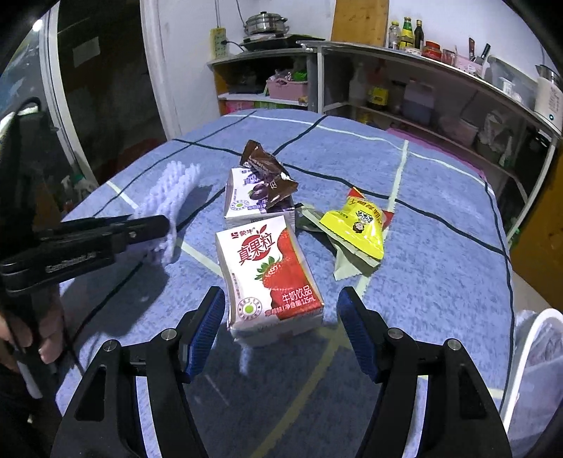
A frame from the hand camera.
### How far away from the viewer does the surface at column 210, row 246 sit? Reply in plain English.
18.0 centimetres.

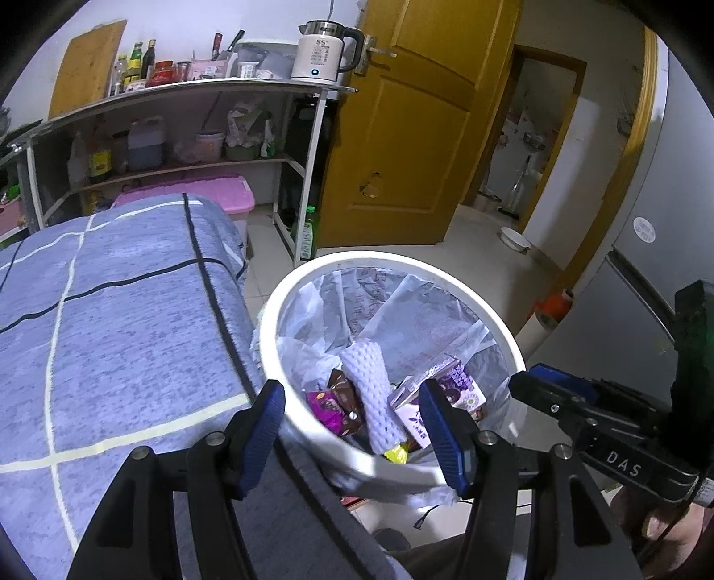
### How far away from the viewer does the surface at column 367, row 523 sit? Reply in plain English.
49.5 centimetres.

